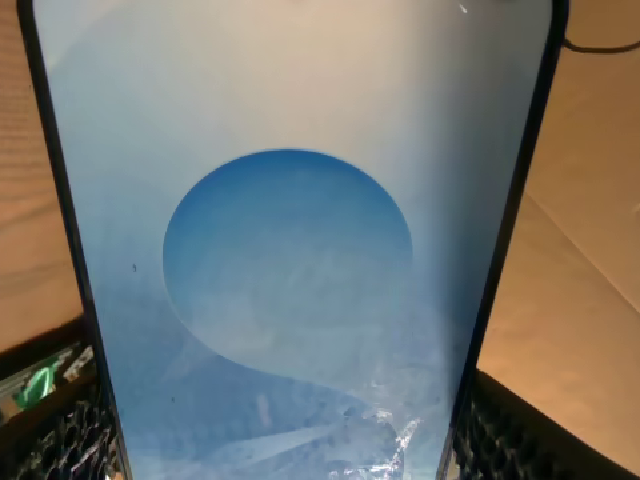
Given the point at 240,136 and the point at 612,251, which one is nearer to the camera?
the point at 240,136

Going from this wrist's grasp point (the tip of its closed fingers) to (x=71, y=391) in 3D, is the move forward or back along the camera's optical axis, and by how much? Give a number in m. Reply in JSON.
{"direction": "back", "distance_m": 0.020}

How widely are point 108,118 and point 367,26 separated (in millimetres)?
39

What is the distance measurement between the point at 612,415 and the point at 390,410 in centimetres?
93.9

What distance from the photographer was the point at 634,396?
800mm

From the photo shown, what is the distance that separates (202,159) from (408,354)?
5.2 cm

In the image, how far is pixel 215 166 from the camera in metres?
0.066

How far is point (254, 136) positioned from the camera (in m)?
0.065

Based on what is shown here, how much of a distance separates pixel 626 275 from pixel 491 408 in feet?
2.792

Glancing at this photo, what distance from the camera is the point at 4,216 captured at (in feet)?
0.625

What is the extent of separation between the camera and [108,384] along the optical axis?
0.080 meters

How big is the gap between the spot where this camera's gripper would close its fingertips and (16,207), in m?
0.173

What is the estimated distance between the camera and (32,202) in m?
0.197

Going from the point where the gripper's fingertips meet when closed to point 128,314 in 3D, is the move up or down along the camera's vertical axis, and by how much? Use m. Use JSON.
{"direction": "up", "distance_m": 0.021}

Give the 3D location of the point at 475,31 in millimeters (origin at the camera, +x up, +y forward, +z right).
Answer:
(29, 62, 22)

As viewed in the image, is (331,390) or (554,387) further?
(554,387)

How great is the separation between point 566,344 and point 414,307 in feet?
2.911

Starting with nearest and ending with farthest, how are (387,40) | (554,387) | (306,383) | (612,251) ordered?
(387,40) < (306,383) < (612,251) < (554,387)

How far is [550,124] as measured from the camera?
0.782m

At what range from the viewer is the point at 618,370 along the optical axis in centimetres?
80.2

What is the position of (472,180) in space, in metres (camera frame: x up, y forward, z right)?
(0.010, 0.071, 0.024)

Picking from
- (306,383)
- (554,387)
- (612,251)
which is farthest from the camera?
(554,387)

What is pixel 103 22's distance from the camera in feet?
0.185

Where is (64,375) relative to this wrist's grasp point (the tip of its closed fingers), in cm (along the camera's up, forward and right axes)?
(-9.4, 29.4, -23.3)

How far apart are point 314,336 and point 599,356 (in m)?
0.907

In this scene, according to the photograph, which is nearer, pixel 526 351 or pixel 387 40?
pixel 387 40

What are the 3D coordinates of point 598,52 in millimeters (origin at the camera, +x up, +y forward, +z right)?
(306, 735, 452)
